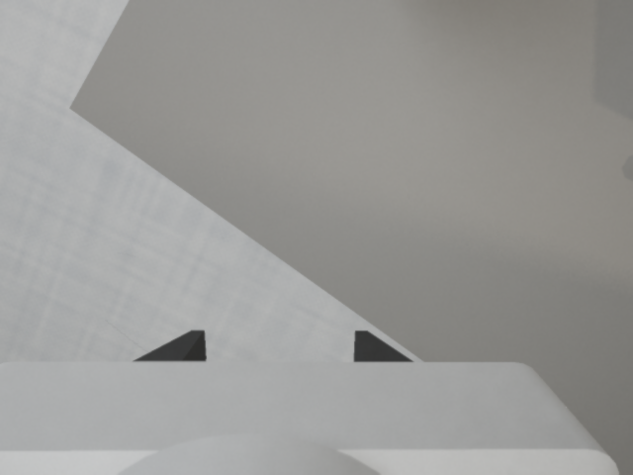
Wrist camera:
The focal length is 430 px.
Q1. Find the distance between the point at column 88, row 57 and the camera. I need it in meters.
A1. 0.176

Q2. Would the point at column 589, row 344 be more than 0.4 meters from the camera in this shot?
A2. Nope

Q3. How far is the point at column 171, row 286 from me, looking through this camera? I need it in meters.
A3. 0.201

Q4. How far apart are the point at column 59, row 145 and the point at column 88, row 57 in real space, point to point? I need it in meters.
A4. 0.039

